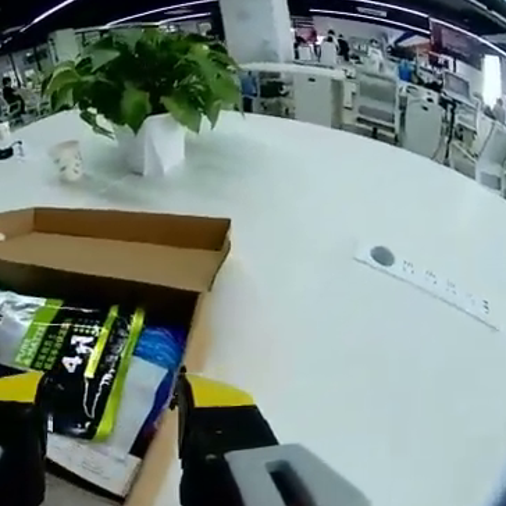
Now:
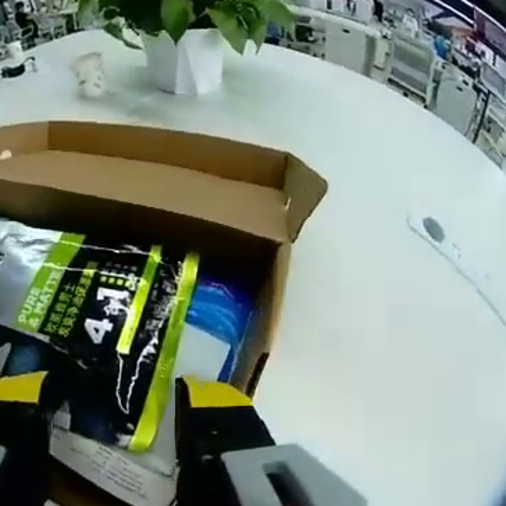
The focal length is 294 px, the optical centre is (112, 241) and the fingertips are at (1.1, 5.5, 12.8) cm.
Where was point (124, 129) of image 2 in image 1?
[94, 213]
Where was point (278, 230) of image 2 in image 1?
[201, 283]
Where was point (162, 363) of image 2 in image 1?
[116, 383]
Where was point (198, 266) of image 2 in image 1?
[144, 317]
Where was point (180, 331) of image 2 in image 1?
[129, 361]
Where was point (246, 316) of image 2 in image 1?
[181, 348]
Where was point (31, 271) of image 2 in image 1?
[23, 327]
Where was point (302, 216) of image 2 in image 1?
[215, 270]
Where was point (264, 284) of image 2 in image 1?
[190, 324]
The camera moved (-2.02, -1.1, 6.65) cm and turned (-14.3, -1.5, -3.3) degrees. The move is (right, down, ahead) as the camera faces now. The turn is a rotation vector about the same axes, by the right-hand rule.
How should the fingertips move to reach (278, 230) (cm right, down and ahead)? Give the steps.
Match in image 1: (201, 283)
Lens distortion: too large to triangulate
Estimated depth ≈ 14.7 cm
Right of the camera ≈ 9.4 cm
Down from the camera ≈ -0.7 cm
Offset = (right, down, depth) − fingertips = (9.4, -0.7, 14.7) − (1.1, 5.5, 12.8) = (8.3, -6.2, 1.9) cm
If I closed now, would that point be between the fingertips? no
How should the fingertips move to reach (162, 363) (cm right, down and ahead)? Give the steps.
Match in image 1: (116, 383)
Lens distortion: too large to triangulate
Estimated depth ≈ 13.1 cm
Right of the camera ≈ 2.4 cm
Down from the camera ≈ 5.8 cm
Offset = (right, down, depth) − fingertips = (2.4, 5.8, 13.1) − (1.1, 5.5, 12.8) = (1.3, 0.3, 0.3) cm
If I closed now, would that point be between the fingertips? yes
